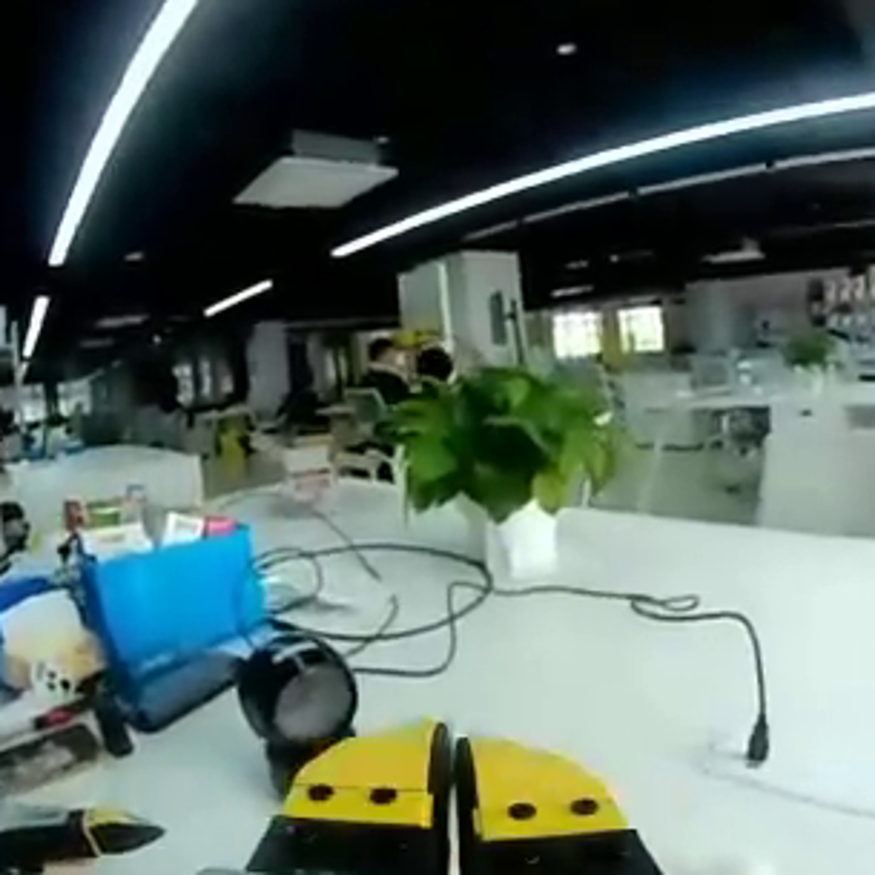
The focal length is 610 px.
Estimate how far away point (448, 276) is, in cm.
556.8
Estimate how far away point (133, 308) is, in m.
5.230
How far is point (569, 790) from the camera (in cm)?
8.1
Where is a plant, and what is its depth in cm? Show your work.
Position in the image: (506, 437)
Edges: (405, 459), (612, 425)
Size in the image = √((612 - 405)² + (459 - 425)²) = 210 px
Physical size ≈ 29.6 cm
Distance = focal length × physical size / size in the image = 610 × 29.6 / 210 = 86.0 cm
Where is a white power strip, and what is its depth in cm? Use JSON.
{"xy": [867, 790], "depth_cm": 32.1}
